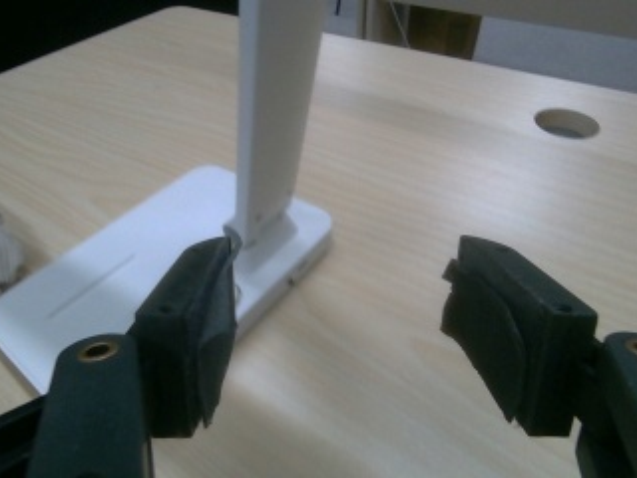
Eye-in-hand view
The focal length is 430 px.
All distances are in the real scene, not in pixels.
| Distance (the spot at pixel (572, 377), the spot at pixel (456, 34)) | 78.7 inches |
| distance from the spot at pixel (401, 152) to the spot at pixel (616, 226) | 6.0 inches |
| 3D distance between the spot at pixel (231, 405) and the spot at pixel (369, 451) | 2.6 inches |
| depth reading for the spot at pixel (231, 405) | 7.9 inches |
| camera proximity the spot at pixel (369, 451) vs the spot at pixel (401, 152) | the spot at pixel (369, 451) |
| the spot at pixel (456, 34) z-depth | 70.6 inches |
